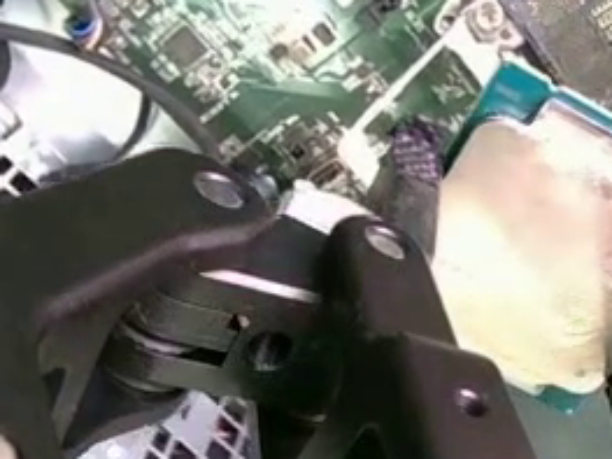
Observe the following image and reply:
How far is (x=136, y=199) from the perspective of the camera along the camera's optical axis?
0.101m

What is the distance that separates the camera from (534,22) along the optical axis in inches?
11.32

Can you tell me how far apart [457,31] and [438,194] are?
0.552 feet

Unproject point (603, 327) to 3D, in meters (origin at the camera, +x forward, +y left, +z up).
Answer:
(0.144, -0.048, -0.016)

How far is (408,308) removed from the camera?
0.329ft

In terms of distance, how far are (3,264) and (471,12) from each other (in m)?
0.229

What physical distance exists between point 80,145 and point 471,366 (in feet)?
0.953

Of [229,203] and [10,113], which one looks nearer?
[229,203]

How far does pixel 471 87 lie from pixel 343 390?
0.738ft

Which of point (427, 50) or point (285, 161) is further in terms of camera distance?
point (285, 161)

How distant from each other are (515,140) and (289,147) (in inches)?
7.92

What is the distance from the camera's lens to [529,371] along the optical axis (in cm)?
15.1

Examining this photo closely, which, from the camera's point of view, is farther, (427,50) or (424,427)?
(427,50)

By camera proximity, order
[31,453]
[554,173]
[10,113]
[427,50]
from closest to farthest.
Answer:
1. [31,453]
2. [554,173]
3. [427,50]
4. [10,113]

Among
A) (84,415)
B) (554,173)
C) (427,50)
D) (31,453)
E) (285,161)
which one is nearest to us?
(31,453)

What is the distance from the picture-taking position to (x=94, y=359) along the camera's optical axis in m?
0.094

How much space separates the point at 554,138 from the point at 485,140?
1.0cm

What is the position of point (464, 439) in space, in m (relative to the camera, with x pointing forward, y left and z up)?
(0.078, -0.014, -0.018)

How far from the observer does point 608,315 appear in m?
0.143

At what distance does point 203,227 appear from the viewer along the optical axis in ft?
0.333

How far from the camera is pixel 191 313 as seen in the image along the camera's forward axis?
0.339ft

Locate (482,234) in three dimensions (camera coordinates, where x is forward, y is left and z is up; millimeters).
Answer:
(140, -27, -1)

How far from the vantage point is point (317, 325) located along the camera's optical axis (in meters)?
0.107
